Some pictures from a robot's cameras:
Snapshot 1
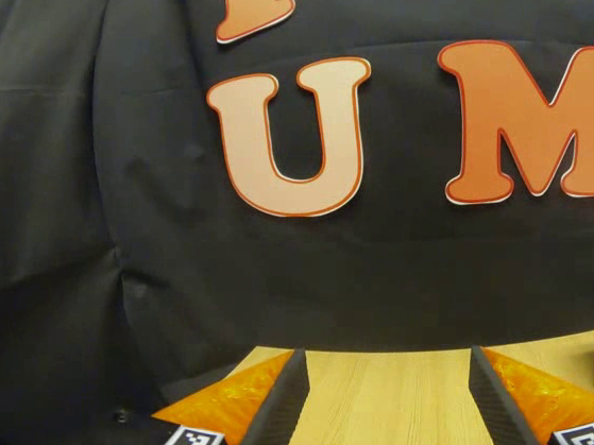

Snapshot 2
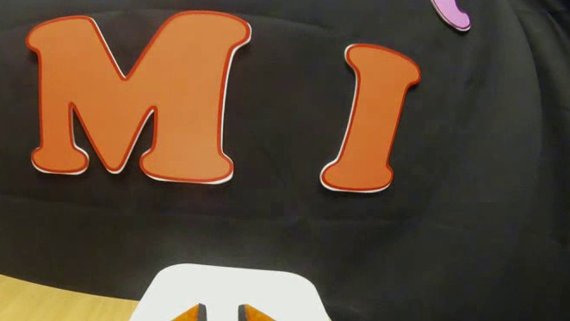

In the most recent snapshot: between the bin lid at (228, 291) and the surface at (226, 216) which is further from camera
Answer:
the surface at (226, 216)
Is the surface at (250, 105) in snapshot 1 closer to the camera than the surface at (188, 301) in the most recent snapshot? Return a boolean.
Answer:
false
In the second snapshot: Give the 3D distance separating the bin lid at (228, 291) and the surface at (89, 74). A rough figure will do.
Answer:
39 centimeters
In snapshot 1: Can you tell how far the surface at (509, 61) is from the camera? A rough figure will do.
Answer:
39 centimeters
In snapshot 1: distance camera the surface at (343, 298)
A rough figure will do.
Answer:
59 centimeters
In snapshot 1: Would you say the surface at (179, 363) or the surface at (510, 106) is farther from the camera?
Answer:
the surface at (179, 363)
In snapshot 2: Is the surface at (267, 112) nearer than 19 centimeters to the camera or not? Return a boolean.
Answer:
false
